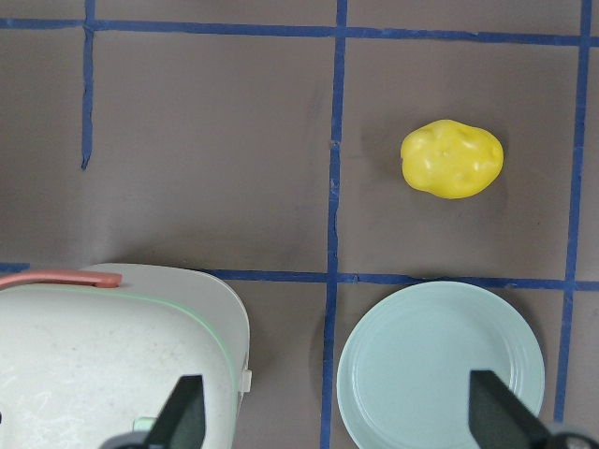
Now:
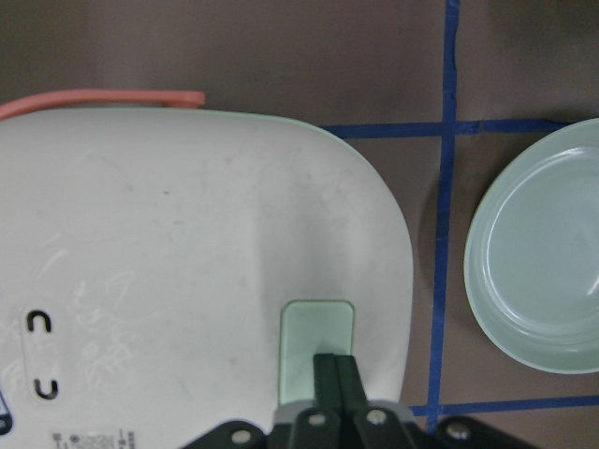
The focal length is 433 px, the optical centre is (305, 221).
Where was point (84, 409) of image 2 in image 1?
out of view
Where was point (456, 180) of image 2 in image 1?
[338, 316]
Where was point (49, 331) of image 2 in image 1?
[0, 422]
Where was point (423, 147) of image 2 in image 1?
[313, 290]
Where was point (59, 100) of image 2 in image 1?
[33, 278]
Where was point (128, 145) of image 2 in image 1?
[58, 320]
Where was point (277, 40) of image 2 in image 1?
[209, 210]
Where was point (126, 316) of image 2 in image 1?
[44, 418]
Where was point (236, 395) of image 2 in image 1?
out of view
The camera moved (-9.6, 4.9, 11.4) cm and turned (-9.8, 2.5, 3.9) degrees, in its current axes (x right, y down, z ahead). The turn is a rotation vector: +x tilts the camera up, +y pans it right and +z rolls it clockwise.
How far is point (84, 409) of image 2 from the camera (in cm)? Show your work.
In image 1: out of view, so can't triangulate
Depth by eye ≈ 15.3 cm
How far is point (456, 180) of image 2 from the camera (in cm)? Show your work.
In image 1: (338, 316)
Lens distortion: small
Without the rotation = (338, 316) rotated by (9.8, -2.5, -3.9) degrees = (322, 239)
Shift in x = 322 − 456 = -134 px
Pixels from centre = 322 − 305 = 17 px
Depth = (focal length × move right − pixels from centre × move ahead) / shift = (433 × (-9.6) − 17 × 11.4) / (-134) = (-4156.8 − 193.8) / (-134) = -4350.6 / (-134) = 32.5 cm
